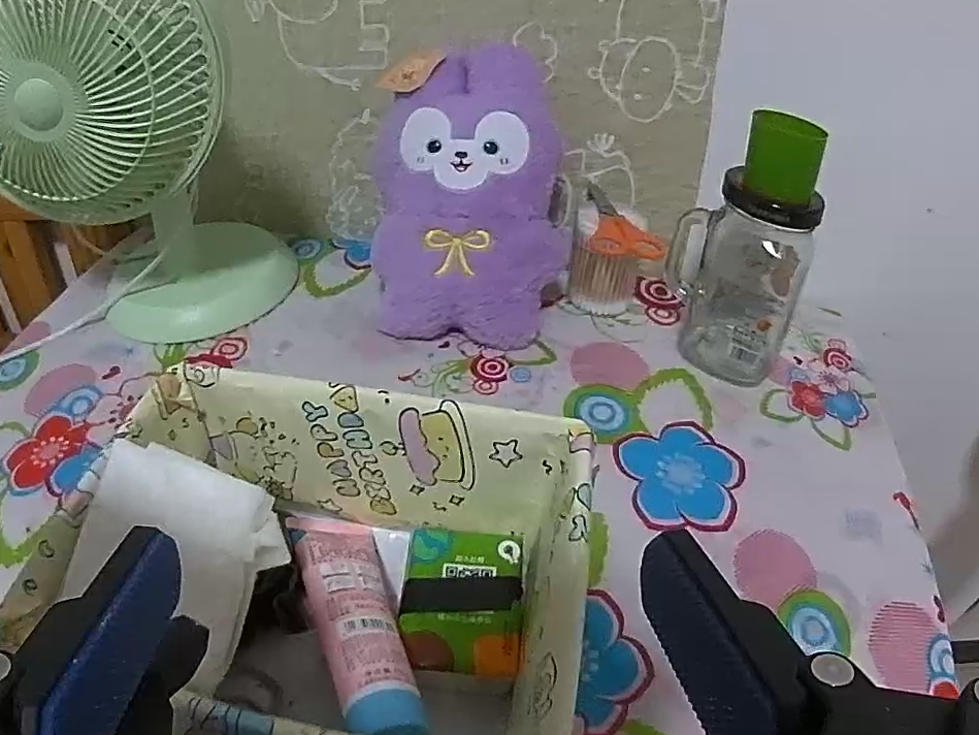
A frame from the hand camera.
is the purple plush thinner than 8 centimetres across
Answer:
no
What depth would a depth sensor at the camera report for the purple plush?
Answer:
42.4 centimetres
